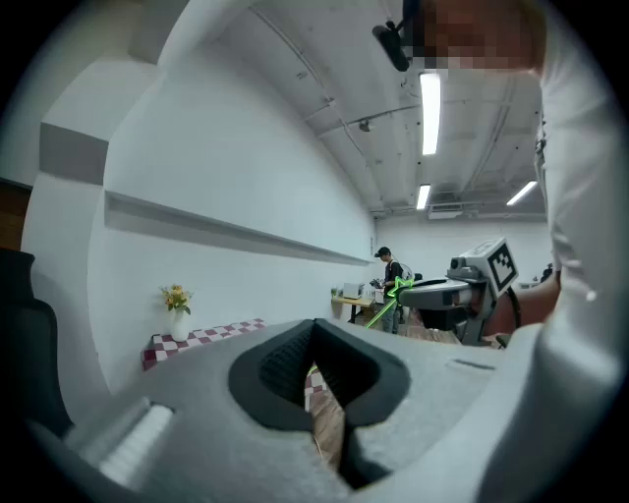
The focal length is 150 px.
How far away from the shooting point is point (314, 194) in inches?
67.90

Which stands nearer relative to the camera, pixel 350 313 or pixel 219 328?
pixel 219 328

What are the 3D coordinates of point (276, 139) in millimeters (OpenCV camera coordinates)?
(-360, -1063, 1196)

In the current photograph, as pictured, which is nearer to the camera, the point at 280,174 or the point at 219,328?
the point at 219,328

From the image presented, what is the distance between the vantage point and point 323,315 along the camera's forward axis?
210.8 cm

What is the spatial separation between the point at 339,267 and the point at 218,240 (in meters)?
2.021

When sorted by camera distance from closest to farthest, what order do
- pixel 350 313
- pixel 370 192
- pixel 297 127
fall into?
pixel 297 127
pixel 350 313
pixel 370 192

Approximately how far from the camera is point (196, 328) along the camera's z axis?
2.473 ft

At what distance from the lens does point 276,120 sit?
3.876 ft

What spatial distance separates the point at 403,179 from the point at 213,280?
389.6 cm

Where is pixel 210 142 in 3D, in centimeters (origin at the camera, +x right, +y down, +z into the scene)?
(-65.6, -68.2, 70.2)

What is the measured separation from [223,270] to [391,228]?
4979 mm

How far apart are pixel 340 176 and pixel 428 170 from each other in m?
2.116

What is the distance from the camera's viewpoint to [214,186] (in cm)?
76.4

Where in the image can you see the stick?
(388,306)

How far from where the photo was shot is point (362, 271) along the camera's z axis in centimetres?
365.5

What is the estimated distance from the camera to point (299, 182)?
58.14 inches

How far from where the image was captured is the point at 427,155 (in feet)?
7.227
